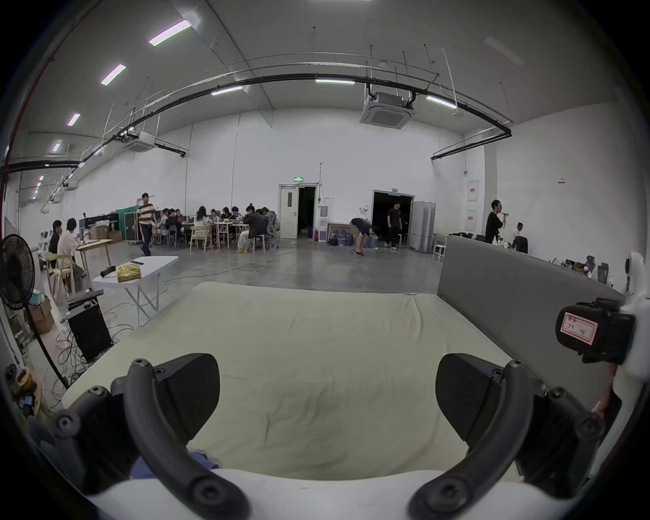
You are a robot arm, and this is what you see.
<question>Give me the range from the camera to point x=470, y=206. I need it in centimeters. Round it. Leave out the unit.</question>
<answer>622</answer>
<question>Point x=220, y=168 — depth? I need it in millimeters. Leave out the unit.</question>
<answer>6418</answer>
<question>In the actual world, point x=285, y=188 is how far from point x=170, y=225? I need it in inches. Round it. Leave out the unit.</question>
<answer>165</answer>
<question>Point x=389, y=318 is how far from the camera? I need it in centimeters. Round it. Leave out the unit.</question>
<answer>108</answer>
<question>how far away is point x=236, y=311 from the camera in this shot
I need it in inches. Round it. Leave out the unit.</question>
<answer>41</answer>
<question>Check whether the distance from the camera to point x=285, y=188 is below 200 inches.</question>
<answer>no</answer>
